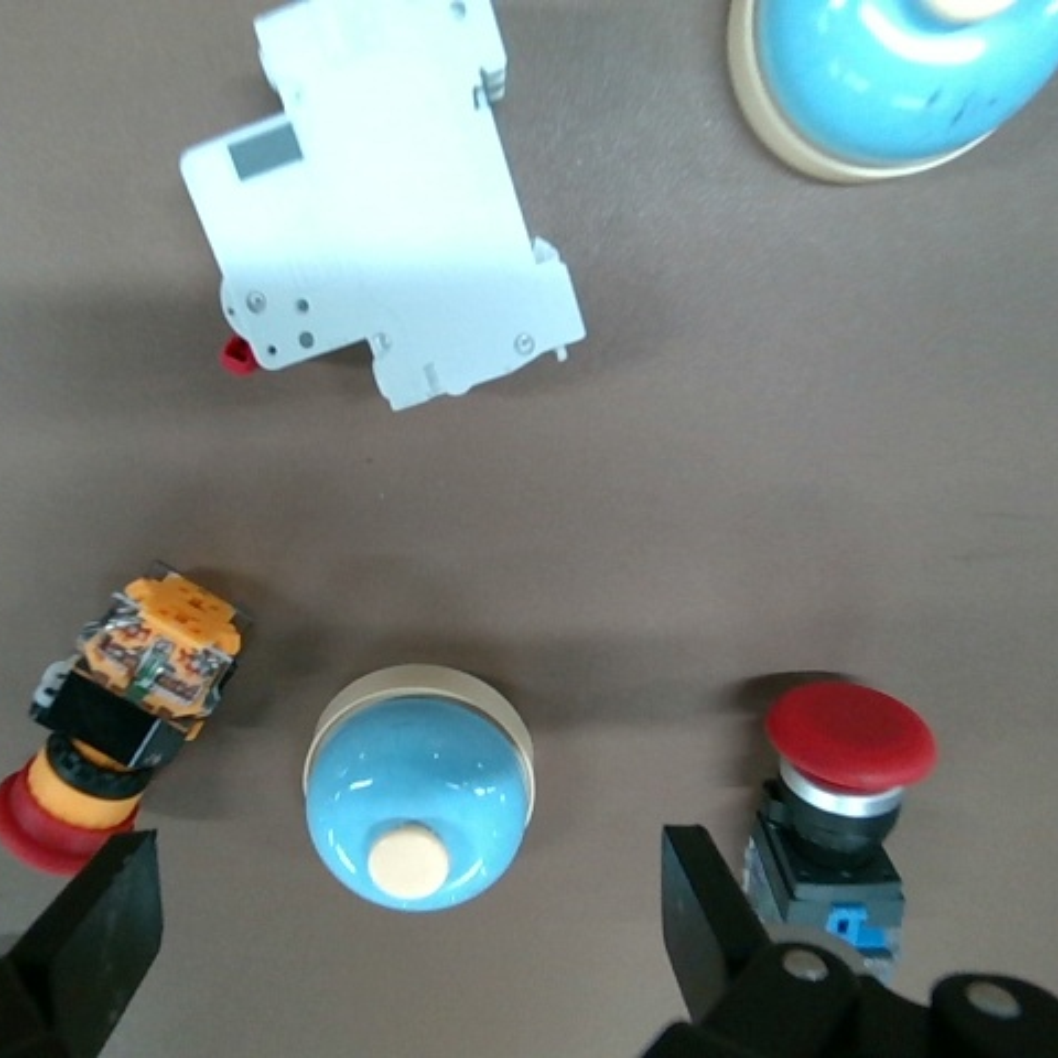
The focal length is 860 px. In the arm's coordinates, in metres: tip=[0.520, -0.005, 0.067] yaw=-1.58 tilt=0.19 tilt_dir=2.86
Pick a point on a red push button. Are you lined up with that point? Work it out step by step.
Red push button: pixel (836, 803)
Where the gripper would land: (432, 700)
Offset right in the image ≈ 0.097 m
Offset up in the image ≈ -0.017 m
Image right, in the arm's axes = (cos(yaw), sin(yaw)) = (cos(-1.58), sin(-1.58)) = (-0.009, -1.000)
Image up, in the arm's axes = (-sin(yaw), cos(yaw)) = (1.000, -0.009)
Move = offset right · image right + offset up · image up = 0.097 · (-0.009, -1.000) + (-0.017) · (1.000, -0.009) = (-0.018, -0.097) m
Goal = tip + move = (0.520, -0.005) + (-0.018, -0.097) = (0.502, -0.102) m
Distance to move = √((-0.018)² + (-0.097)²) = 0.099 m
Lined up (within 0.02 m)? 0.099 ≥ 0.02, so no
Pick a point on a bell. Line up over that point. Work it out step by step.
Bell: pixel (417, 790)
Where the gripper would land: (432, 700)
Offset right in the image ≈ -0.003 m
Offset up in the image ≈ -0.015 m
Image right, in the arm's axes = (cos(yaw), sin(yaw)) = (cos(-1.58), sin(-1.58)) = (-0.009, -1.000)
Image up, in the arm's axes = (-sin(yaw), cos(yaw)) = (1.000, -0.009)
Move = offset right · image right + offset up · image up = -0.003 · (-0.009, -1.000) + (-0.015) · (1.000, -0.009) = (-0.015, 0.003) m
Goal = tip + move = (0.520, -0.005) + (-0.015, 0.003) = (0.505, -0.002) m
Distance to move = √((-0.015)² + 0.003²) = 0.015 m
Lined up already (within 0.02 m)? 0.015 < 0.02, so yes
